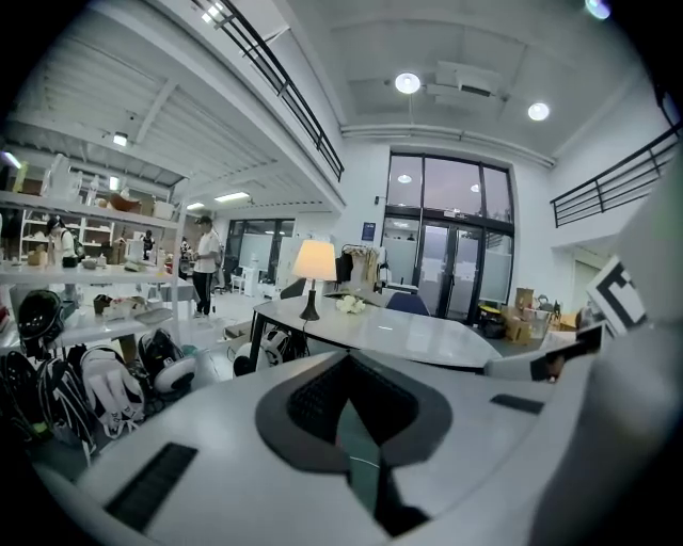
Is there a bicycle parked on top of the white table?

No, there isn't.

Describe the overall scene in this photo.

This is a bright, high-ceilinged indoor workspace seen through a wide-angle lens, with white tables in the middle and tall glass doors at the back. Shelves full of assorted items stand on the left with bags and gear below them, and a few people are standing on that side. Upper-level railings run along both sides, and cardboard boxes are piled near the doors.

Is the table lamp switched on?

Yes, the table lamp is glowing with a warm light.

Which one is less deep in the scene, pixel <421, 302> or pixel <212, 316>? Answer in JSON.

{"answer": "pixel <421, 302>"}

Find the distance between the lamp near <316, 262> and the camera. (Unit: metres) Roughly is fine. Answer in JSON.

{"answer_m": 0.7}

